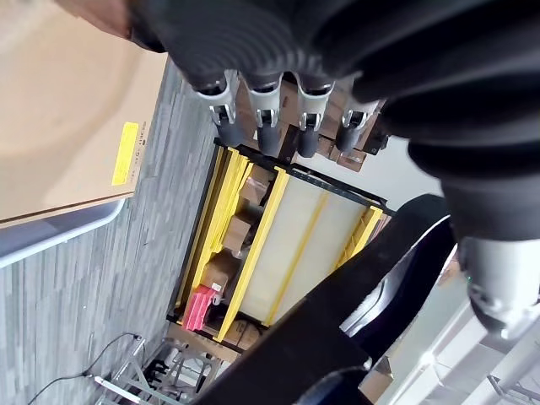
**Question:** Estimate the distance from the camera to the surface at (467,219). Give it in centimetres.
**Answer:** 8.2 cm.

**Question:** How far does the surface at (281,60) lie from the point of view of this shot? Give it in centimetres.
**Answer:** 7.1 cm.

**Question:** Is the surface at (355,265) out past 21 cm from the camera?
**Answer:** No.

**Question:** Let me know the depth of the surface at (326,34). Give it in centimetres.
**Answer:** 6.8 cm.

**Question:** The surface at (132,18) and the surface at (485,232): which one is nearer to the camera?
**Answer:** The surface at (485,232).

**Question:** camera to the surface at (462,203) distance pls
Give it in centimetres.
**Answer:** 7.8 cm.

**Question:** what's the real distance the surface at (355,265) to the surface at (462,203)
Give it in centimetres.
**Answer:** 8.1 cm.

